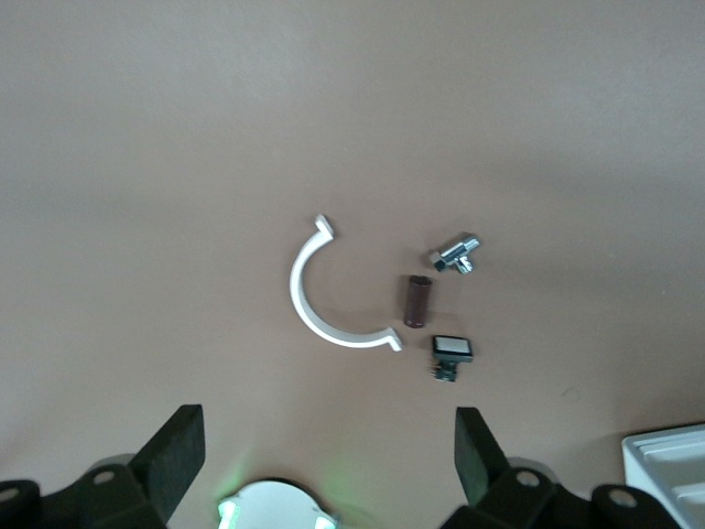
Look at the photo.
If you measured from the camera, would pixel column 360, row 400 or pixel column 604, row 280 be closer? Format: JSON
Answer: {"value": "pixel column 604, row 280"}
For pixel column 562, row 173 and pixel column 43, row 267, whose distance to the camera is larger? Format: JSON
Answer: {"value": "pixel column 43, row 267"}
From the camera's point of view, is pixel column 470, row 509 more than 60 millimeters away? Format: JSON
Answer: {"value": true}
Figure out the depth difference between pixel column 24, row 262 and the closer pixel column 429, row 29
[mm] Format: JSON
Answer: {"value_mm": 136}
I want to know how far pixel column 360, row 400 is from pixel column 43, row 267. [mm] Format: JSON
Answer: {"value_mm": 473}
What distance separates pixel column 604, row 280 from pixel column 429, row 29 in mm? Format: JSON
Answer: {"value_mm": 357}
